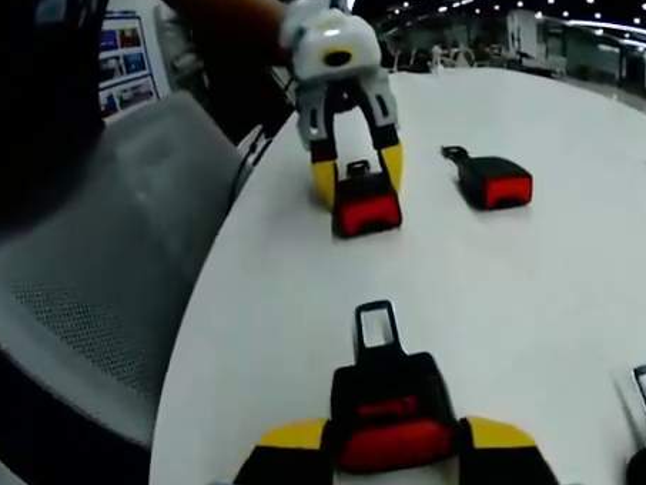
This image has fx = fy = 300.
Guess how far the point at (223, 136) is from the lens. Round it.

Approximately 46 cm.

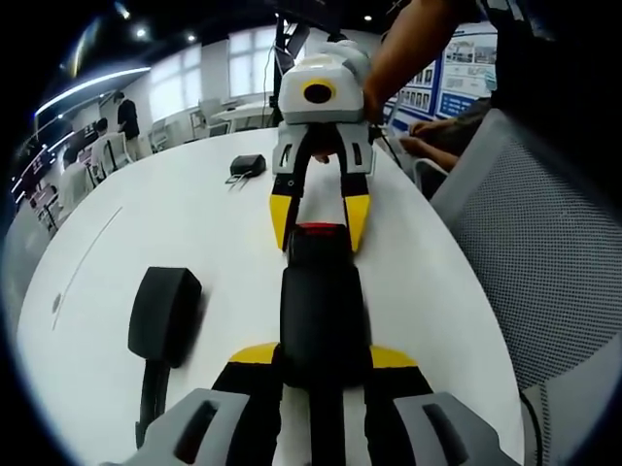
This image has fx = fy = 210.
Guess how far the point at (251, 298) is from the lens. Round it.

Approximately 15 cm.

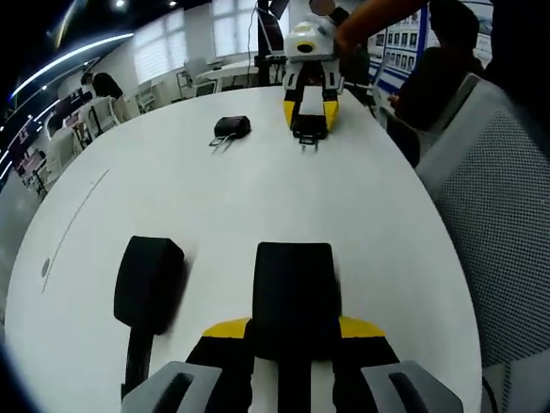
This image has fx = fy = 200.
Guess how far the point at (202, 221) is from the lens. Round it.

Approximately 18 cm.

